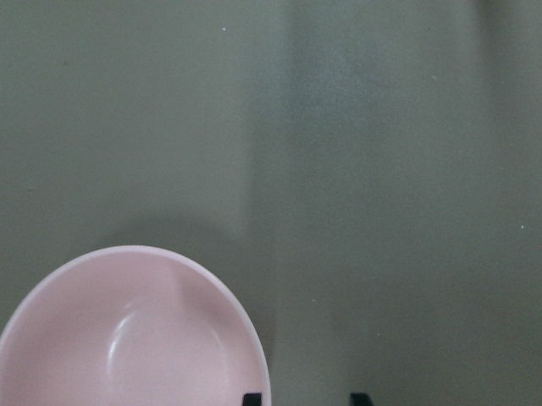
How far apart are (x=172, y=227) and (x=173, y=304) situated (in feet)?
0.161

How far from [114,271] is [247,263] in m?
0.074

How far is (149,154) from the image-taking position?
0.258 metres

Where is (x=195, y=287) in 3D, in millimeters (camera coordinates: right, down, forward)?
(-41, 46, 210)

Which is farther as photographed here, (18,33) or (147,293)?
(18,33)

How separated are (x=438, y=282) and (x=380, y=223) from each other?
4.5 centimetres

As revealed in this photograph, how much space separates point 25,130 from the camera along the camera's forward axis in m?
0.275

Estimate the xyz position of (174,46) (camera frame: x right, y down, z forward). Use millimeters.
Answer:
(-68, -109, 274)

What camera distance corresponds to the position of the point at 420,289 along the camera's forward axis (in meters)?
0.217

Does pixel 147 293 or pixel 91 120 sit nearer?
pixel 147 293

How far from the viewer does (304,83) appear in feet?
0.836

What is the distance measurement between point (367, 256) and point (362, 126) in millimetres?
80

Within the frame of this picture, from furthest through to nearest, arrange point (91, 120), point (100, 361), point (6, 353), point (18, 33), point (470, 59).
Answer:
point (18, 33) → point (91, 120) → point (470, 59) → point (100, 361) → point (6, 353)

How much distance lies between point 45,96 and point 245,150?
15.4cm

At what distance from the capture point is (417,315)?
215mm

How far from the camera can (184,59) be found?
27.1 centimetres

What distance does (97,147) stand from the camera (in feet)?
0.868

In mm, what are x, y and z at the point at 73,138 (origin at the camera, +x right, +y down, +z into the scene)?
(-136, -44, 269)

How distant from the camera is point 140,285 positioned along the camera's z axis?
0.714ft

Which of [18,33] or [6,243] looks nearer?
[6,243]

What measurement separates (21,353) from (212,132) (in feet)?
0.528

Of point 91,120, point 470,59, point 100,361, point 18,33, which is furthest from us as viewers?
point 18,33

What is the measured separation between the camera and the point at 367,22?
10.19 inches
